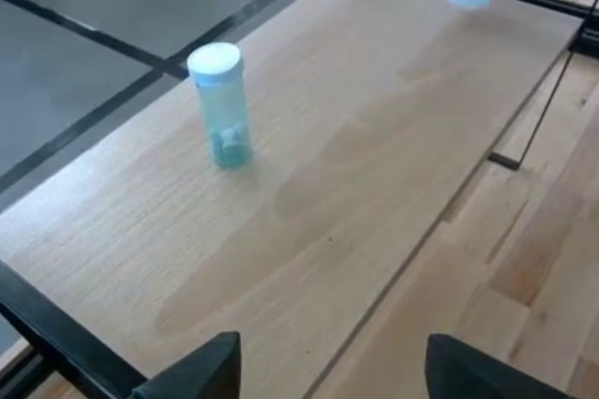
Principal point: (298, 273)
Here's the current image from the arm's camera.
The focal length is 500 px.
<question>Output the position of the green-capped bottle relative to the camera: x, y, z in inches, axes x forward, y left, z up.</question>
<answer>(9.9, 1.5, 3.4)</answer>
